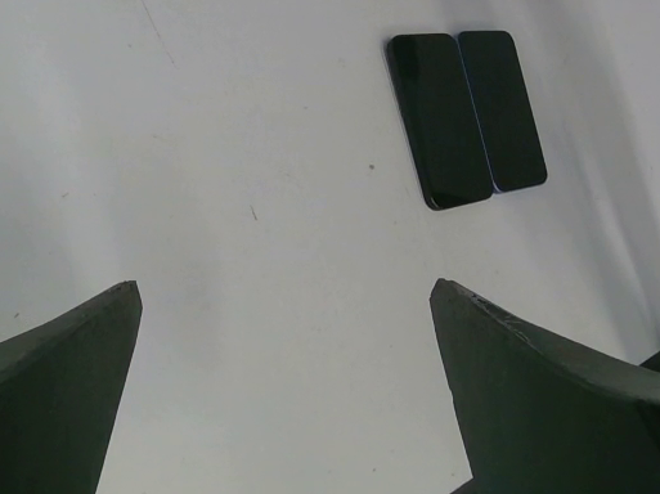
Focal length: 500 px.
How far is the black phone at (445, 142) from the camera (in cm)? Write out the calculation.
Real size ~ 14.6 cm
Opposite edges: (417, 34), (461, 204)
Size in the image = sqrt((461 - 417)**2 + (204 - 34)**2) = 176 px
Depth = focal length * real size / size in the image = 500 * 14.6 / 176 = 41.5 cm
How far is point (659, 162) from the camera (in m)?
0.548
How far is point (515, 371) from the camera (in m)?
0.095
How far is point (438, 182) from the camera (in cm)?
40.3
